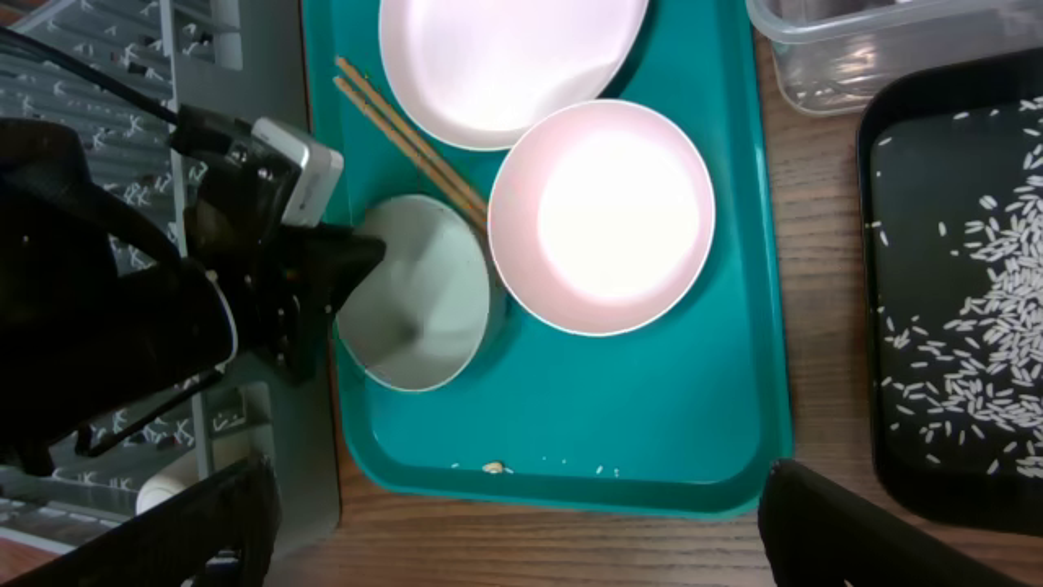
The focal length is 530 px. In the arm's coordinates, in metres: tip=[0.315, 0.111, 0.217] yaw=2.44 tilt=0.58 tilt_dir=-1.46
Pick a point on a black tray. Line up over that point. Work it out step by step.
Black tray: pixel (962, 496)
Going straight down, the gripper lands at: (689, 339)
Gap right in the image ≈ 0.123 m
Gap up in the image ≈ -0.064 m
Image right, in the arm's axes = (cos(yaw), sin(yaw)) = (cos(2.44), sin(2.44)) = (-0.764, 0.645)
Image up, in the arm's axes = (-sin(yaw), cos(yaw)) = (-0.645, -0.764)
Move = gap right × image right + gap up × image up = 0.123 × (-0.764, 0.645) + (-0.064) × (-0.645, -0.764) = (-0.053, 0.128) m
New position = tip + move = (0.315, 0.111) + (-0.053, 0.128) = (0.262, 0.239) m
Length of the move = √((-0.053)² + 0.128²) = 0.139 m
Lined up before moving (within 0.02 m)? 0.139 ≥ 0.02, so no
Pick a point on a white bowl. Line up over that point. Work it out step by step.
White bowl: pixel (603, 189)
Going straight down, the gripper lands at: (689, 339)
Gap right in the image ≈ -0.048 m
Gap up in the image ≈ 0.085 m
Image right, in the arm's axes = (cos(yaw), sin(yaw)) = (cos(2.44), sin(2.44)) = (-0.764, 0.645)
Image up, in the arm's axes = (-sin(yaw), cos(yaw)) = (-0.645, -0.764)
Move = gap right × image right + gap up × image up = -0.048 × (-0.764, 0.645) + 0.085 × (-0.645, -0.764) = (-0.018, -0.096) m
New position = tip + move = (0.315, 0.111) + (-0.018, -0.096) = (0.297, 0.015) m
Length of the move = √((-0.018)² + (-0.096)²) = 0.098 m
Lined up before moving (within 0.02 m)? 0.098 ≥ 0.02, so no
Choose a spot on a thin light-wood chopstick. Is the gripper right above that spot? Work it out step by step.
Thin light-wood chopstick: pixel (346, 66)
Going straight down, the gripper lands at: (689, 339)
Gap right in the image ≈ -0.253 m
Gap up in the image ≈ 0.191 m
Image right, in the arm's axes = (cos(yaw), sin(yaw)) = (cos(2.44), sin(2.44)) = (-0.764, 0.645)
Image up, in the arm's axes = (-sin(yaw), cos(yaw)) = (-0.645, -0.764)
Move = gap right × image right + gap up × image up = -0.253 × (-0.764, 0.645) + 0.191 × (-0.645, -0.764) = (0.070, -0.309) m
New position = tip + move = (0.315, 0.111) + (0.070, -0.309) = (0.385, -0.198) m
Length of the move = √(0.070² + (-0.309)²) = 0.317 m
Lined up (within 0.02 m)? 0.317 ≥ 0.02, so no
